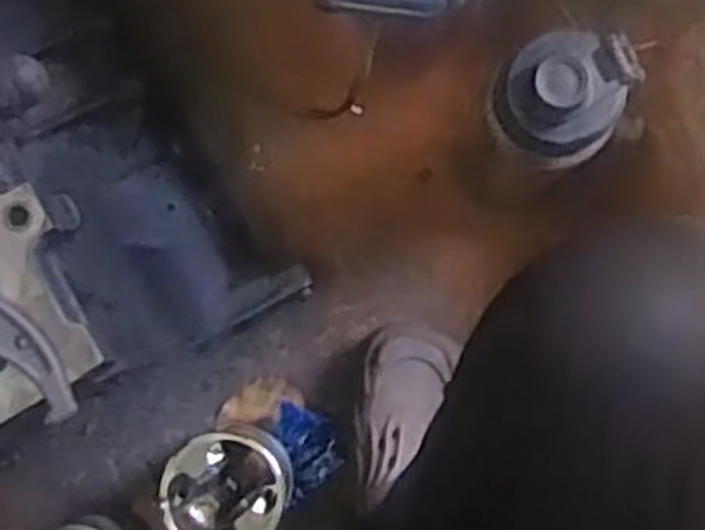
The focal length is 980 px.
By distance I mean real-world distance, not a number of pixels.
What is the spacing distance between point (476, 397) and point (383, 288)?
378 millimetres

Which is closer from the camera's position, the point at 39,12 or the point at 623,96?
the point at 623,96

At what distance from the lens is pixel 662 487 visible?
0.356 m

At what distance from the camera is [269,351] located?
78.5cm

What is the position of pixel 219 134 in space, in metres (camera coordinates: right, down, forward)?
(-0.107, -0.104, 0.789)

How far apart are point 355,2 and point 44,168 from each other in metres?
0.228

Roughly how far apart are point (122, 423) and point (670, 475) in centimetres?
52.4

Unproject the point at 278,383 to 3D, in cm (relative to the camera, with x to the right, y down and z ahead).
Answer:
(-6.0, 9.6, 78.2)

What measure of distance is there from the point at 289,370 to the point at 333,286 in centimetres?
7.6

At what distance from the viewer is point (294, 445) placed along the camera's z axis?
0.771m

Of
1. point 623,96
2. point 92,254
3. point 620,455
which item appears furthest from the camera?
point 92,254

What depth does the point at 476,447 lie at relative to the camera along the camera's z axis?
1.335ft

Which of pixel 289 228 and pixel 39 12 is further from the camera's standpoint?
pixel 289 228

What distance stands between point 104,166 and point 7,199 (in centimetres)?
19.3

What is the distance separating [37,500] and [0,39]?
1.194 ft

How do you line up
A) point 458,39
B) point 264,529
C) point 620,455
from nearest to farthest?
point 620,455 < point 264,529 < point 458,39

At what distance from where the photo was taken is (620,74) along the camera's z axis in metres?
0.539

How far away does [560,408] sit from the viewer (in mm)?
374

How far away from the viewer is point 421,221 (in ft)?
2.588

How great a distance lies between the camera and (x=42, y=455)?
0.772 m

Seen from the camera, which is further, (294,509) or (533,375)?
(294,509)

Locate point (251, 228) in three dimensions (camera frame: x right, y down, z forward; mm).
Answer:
(-82, -29, 788)

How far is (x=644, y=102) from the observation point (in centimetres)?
77.6
